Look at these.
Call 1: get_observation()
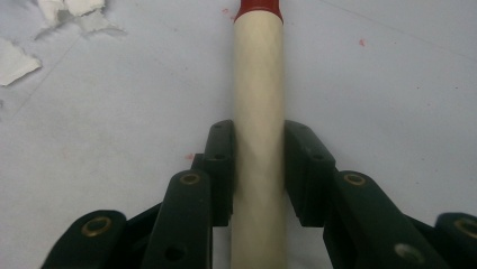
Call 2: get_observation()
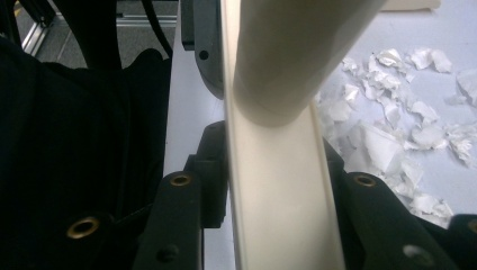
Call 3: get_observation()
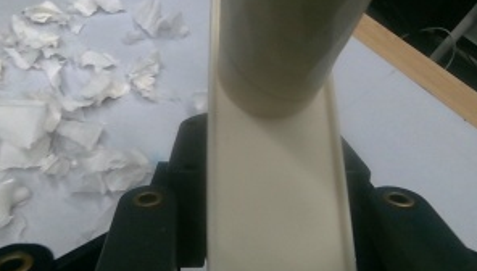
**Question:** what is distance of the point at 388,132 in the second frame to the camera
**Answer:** 22.3 cm

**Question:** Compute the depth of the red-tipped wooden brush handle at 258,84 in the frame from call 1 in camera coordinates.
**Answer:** 9.2 cm

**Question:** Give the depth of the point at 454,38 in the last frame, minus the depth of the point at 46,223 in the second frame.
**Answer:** 126.9 cm

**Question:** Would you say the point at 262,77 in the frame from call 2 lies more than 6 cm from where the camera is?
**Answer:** Yes

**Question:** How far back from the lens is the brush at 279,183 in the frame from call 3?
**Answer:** 7.7 cm

